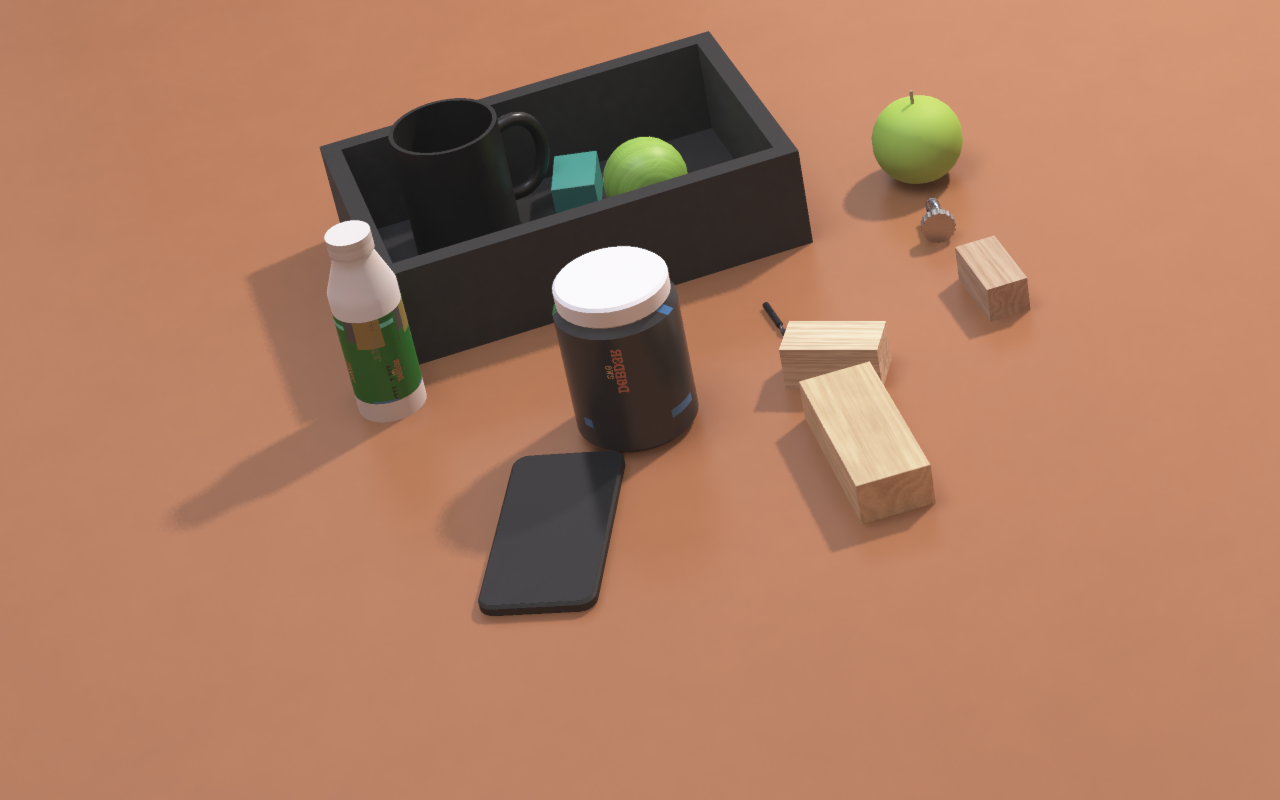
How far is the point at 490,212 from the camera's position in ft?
6.508

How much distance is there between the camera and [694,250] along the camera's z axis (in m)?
1.937

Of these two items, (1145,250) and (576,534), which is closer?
(576,534)

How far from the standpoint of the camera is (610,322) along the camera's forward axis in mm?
1736

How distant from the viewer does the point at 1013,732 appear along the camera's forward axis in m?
1.529

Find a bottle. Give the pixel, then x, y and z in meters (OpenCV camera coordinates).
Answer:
(372, 326), at (-0.174, -0.048, 1.828)

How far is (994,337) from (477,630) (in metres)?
0.404

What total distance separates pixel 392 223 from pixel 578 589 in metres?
0.485

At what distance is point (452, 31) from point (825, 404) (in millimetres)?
695

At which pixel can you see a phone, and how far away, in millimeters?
(553, 534), 1728 millimeters

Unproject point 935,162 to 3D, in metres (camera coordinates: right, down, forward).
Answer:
(0.207, -0.166, 1.969)

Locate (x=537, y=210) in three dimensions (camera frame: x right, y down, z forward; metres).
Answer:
(-0.075, -0.138, 2.055)

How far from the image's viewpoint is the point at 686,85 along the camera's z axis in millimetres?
2084

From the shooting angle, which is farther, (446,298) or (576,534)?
(446,298)

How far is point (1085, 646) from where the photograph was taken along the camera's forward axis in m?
1.575

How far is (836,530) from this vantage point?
1697 millimetres

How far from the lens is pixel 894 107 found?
6.495 feet

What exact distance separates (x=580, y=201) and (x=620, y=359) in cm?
30.3

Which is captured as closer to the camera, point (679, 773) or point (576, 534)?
point (679, 773)
